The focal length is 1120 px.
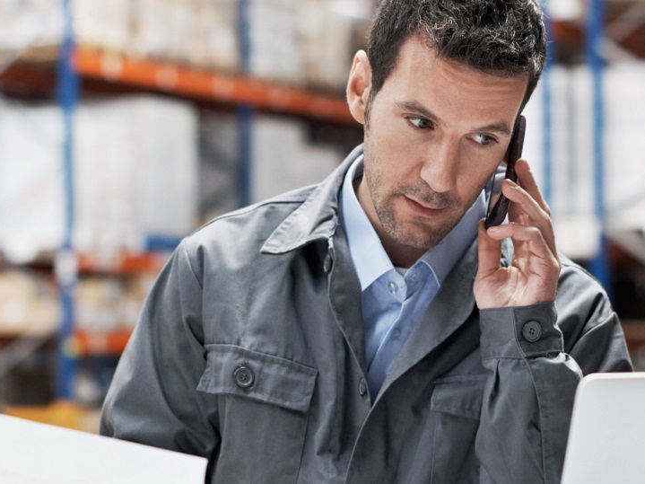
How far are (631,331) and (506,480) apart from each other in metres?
3.76

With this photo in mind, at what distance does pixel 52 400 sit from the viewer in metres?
6.29

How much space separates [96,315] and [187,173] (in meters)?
0.81

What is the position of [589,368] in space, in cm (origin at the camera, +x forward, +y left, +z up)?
(181, -43, -20)

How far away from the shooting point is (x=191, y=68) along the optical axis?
5.49m

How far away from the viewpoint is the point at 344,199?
2.00 meters

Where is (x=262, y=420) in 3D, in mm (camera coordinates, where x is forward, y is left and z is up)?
(1820, 97, -289)

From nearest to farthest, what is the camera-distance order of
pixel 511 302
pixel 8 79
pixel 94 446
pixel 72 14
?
pixel 94 446 < pixel 511 302 < pixel 72 14 < pixel 8 79

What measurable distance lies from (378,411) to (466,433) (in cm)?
15

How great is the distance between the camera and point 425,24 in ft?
5.73

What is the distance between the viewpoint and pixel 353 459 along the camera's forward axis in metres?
1.76

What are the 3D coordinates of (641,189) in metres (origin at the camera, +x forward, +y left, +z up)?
(4.79, -1.37, 0.22)

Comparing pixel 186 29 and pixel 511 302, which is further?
pixel 186 29

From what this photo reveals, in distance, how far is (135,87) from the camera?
5689 millimetres

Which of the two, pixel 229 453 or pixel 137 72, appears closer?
pixel 229 453

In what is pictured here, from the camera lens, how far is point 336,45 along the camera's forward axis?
6265 mm

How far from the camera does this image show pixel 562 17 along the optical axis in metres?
5.28

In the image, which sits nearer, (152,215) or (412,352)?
(412,352)

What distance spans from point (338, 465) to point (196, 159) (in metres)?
3.95

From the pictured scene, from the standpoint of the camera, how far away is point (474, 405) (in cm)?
179

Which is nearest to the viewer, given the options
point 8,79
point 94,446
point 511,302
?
point 94,446

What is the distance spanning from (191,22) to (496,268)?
13.3 ft

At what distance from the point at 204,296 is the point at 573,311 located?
2.02 feet
